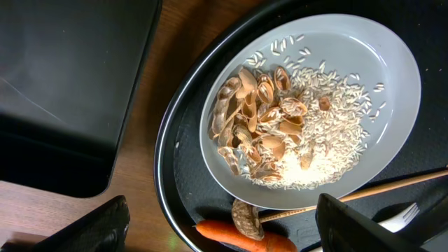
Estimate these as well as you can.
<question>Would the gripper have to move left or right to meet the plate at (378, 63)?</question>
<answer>right</answer>
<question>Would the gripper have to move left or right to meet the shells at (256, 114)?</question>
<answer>right</answer>
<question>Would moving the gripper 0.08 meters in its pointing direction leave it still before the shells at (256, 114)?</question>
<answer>yes</answer>
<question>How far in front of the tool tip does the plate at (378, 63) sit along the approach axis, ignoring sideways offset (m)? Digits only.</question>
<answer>0.122</answer>
